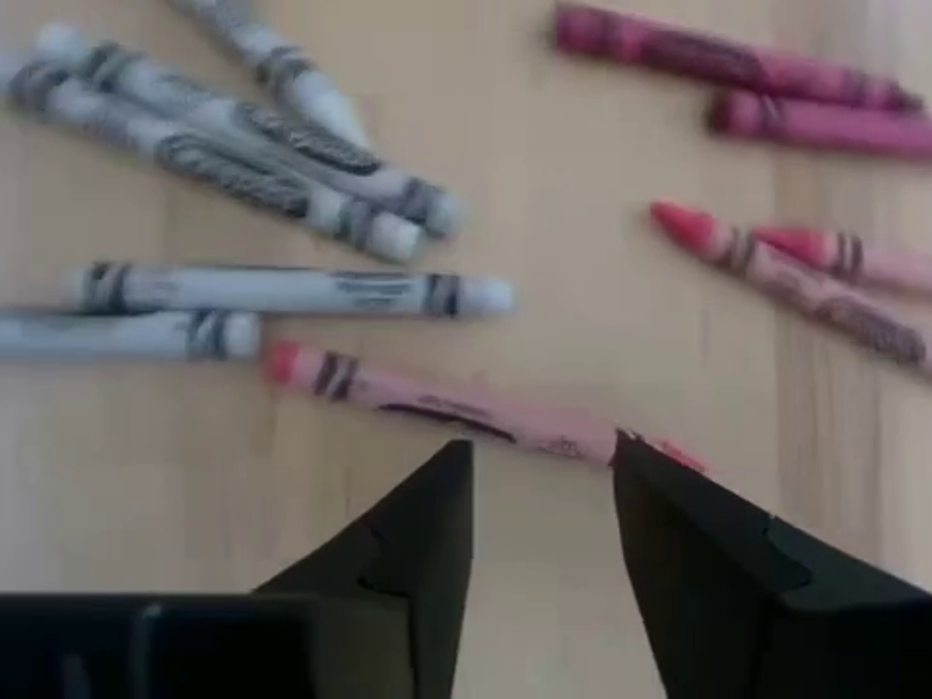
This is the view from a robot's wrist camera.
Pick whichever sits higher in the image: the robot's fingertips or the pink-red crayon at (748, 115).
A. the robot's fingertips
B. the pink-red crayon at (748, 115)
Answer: B
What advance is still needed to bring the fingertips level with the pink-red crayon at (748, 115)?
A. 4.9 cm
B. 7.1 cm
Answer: A
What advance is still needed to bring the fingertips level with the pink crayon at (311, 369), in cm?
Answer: 1.6 cm
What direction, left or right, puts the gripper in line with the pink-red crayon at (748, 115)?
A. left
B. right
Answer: B
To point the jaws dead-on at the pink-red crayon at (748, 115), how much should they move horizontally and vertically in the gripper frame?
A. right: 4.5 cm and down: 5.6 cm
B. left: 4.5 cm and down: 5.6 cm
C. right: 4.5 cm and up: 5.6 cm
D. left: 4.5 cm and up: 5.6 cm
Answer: C
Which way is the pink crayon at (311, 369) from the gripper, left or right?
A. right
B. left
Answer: B
